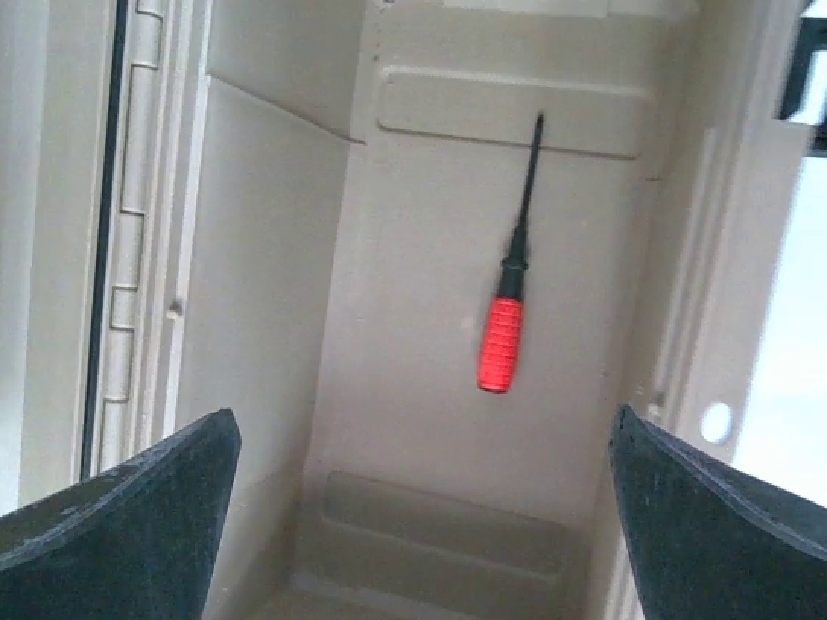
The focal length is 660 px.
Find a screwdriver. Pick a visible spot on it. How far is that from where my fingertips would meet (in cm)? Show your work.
Where the fingertips would meet: pixel (422, 425), depth ≈ 14.9 cm
Screwdriver: pixel (502, 339), depth ≈ 39.4 cm
Ahead = object depth - fingertip depth = 39.4 - 14.9 = 24.5 cm
Right of the fingertips ≈ 4.5 cm
Down from the fingertips ≈ -2.4 cm
Distance = √(ahead² + right² + down²) = √(24.5² + 4.5² + (-2.4)²) = 25.0 cm
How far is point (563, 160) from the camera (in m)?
0.39
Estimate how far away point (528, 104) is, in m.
0.39
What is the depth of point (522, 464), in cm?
41.6
